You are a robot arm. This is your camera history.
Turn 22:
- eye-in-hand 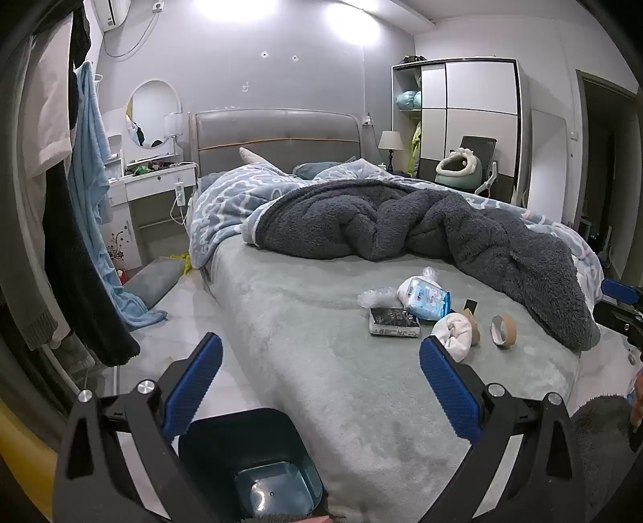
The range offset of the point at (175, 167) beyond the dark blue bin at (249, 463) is 82cm.
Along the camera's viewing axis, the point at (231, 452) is 40cm out.
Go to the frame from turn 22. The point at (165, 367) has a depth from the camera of 76cm.
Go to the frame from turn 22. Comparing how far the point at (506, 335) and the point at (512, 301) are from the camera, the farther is the point at (512, 301).
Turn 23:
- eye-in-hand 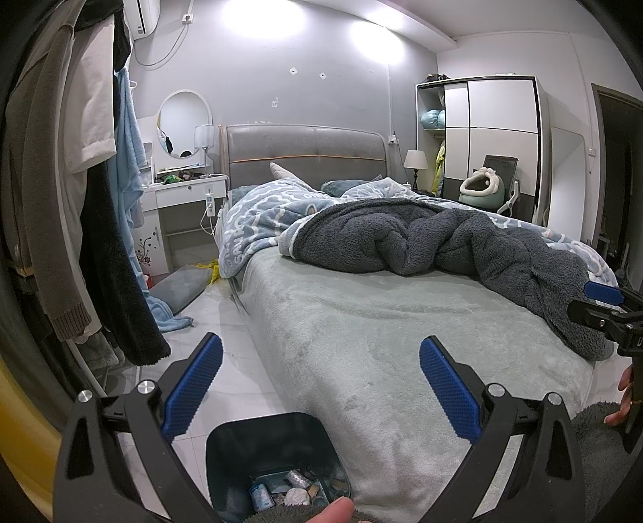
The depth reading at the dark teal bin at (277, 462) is 45cm.
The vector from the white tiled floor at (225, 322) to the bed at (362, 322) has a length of 91cm.
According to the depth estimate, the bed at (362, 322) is 41cm from the camera.
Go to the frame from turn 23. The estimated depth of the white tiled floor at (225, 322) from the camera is 113cm.
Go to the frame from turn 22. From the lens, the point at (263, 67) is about 151cm away.
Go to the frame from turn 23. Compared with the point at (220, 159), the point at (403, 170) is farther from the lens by 88cm.
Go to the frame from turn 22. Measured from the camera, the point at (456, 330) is 27cm away.
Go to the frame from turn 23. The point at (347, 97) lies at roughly 193cm from the camera.
